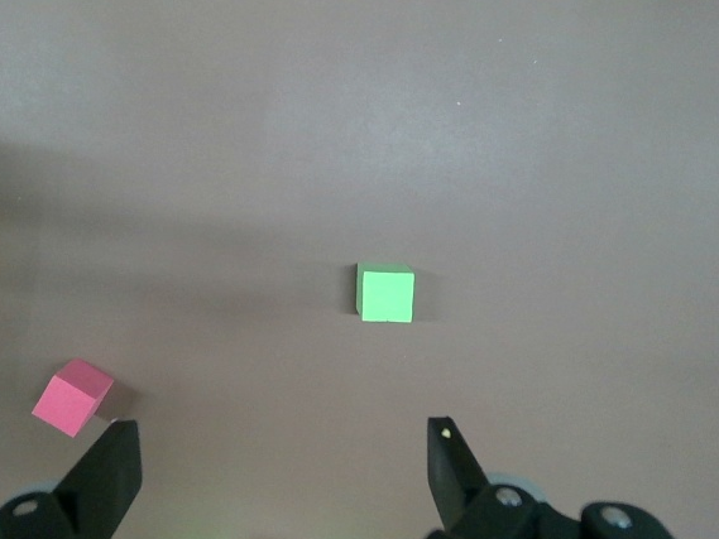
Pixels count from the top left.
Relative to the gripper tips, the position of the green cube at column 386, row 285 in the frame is higher.
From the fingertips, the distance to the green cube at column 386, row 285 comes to 0.414 m.
